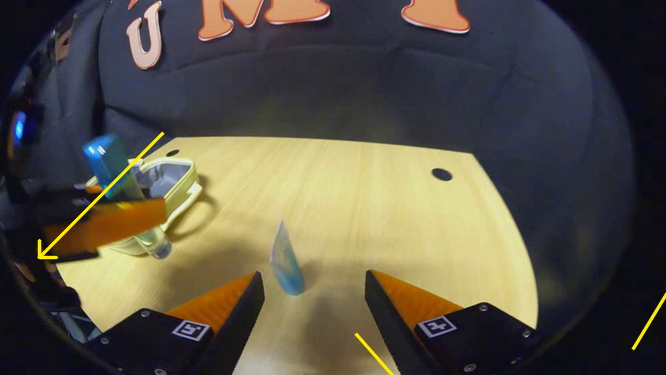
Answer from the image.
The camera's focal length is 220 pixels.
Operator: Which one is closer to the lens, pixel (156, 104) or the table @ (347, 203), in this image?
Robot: table @ (347, 203)
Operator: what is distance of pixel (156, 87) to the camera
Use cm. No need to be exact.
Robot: 51
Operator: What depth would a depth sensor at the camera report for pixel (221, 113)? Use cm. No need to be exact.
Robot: 61
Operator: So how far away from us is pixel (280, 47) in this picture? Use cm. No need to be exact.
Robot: 43
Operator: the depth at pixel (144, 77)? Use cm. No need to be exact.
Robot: 47
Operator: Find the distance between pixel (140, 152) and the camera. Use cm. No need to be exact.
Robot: 71
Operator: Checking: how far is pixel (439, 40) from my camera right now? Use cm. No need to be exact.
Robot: 36
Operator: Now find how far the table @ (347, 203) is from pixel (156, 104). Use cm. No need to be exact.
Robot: 82
